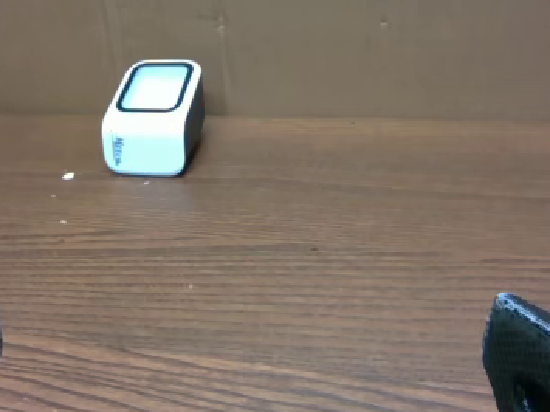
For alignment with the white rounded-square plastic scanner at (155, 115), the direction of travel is left.
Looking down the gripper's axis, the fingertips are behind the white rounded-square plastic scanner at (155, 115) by 41 cm.
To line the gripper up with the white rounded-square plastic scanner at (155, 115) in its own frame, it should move 9 cm left and 13 cm down.
